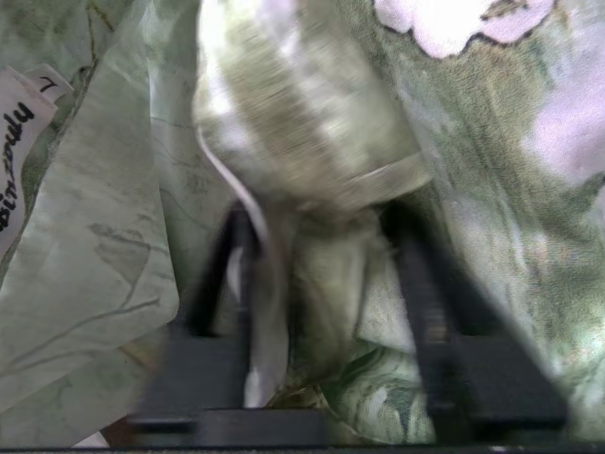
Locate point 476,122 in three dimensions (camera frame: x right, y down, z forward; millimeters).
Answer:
(47, -28, 111)

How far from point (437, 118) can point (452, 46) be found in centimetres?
1.9

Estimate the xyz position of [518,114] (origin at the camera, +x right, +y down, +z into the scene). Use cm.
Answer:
(5.5, -2.9, 10.5)

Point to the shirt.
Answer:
(515,189)

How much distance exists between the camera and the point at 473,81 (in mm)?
107

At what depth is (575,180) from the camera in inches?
4.16

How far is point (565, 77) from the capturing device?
0.322ft

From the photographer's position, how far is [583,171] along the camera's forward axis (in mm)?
104

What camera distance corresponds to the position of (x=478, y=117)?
0.11 metres

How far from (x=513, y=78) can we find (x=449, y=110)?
0.056 ft

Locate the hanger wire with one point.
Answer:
[249,202]

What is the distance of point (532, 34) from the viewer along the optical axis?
0.10 meters

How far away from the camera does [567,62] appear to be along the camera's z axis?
0.10m

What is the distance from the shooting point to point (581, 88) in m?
0.10
